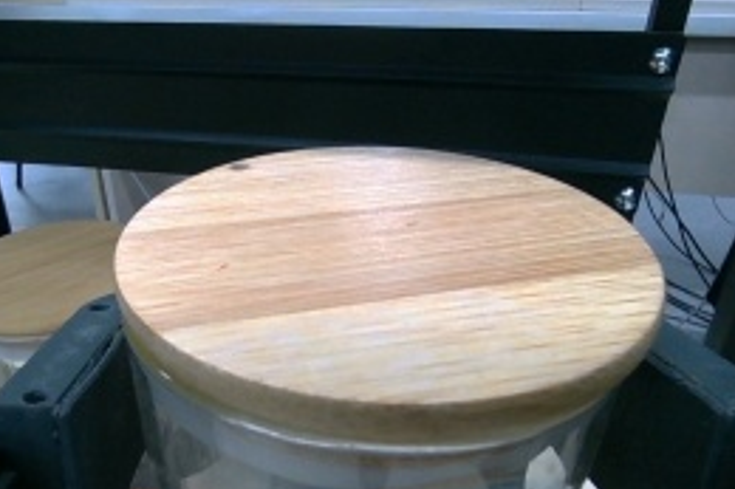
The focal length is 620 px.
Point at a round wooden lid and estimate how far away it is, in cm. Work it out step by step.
Location: (385, 295)
Endpoints: (120, 295), (662, 295)
Apparent size = 662 - 120 = 542 px
True size ≈ 5.7 cm
Depth = focal length · true size / apparent size = 620 · 5.7 / 542 = 6.5 cm
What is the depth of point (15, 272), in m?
0.200
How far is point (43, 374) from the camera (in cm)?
7.2
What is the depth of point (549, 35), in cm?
20.9
